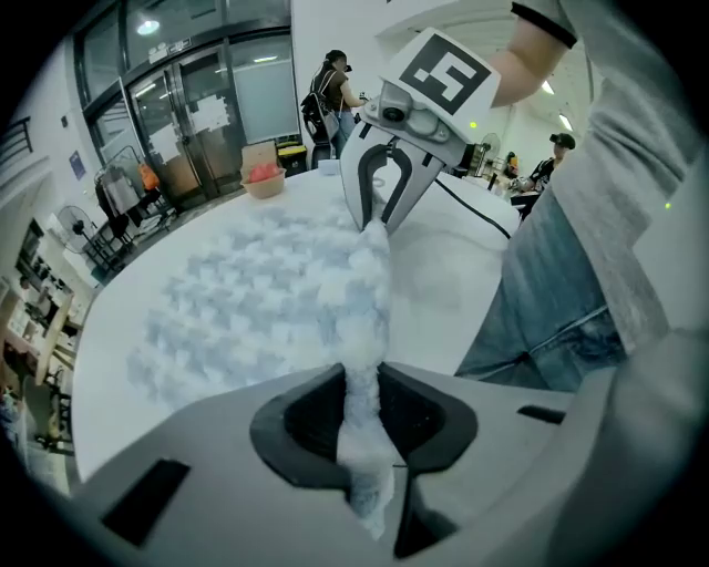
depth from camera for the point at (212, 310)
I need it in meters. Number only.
0.149
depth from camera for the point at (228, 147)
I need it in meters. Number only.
2.032
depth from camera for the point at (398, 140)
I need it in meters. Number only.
0.134
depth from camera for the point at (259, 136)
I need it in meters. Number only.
2.169
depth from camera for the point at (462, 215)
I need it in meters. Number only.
0.326
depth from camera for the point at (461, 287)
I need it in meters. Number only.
0.204
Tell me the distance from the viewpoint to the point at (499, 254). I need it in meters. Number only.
0.252
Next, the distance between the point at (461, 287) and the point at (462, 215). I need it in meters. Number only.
0.219
